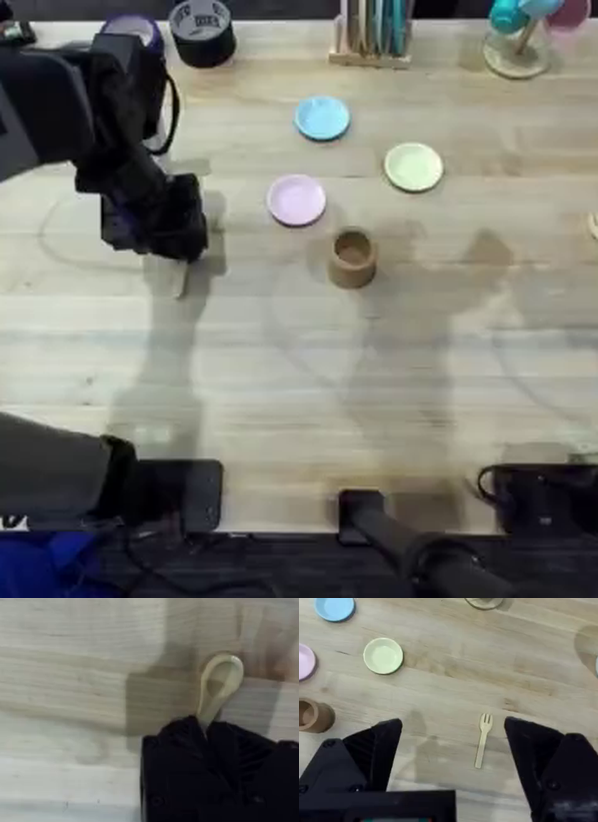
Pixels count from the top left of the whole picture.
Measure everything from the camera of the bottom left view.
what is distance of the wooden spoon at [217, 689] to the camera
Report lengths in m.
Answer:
0.20
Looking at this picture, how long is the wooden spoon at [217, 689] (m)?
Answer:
0.05
